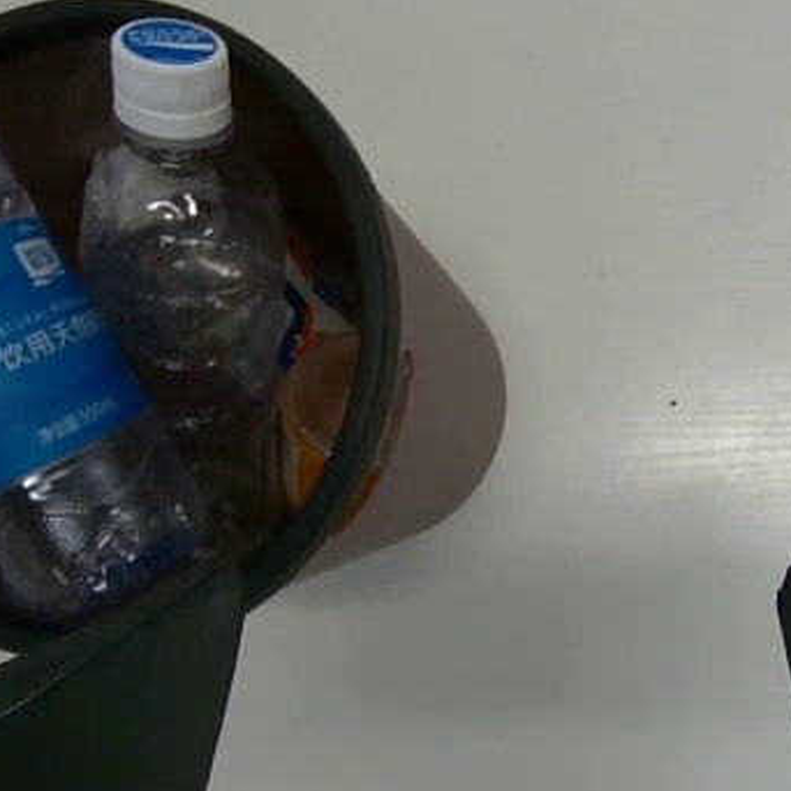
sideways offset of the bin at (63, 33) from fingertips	Left by 13.2 cm.
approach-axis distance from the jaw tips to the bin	18.8 cm.
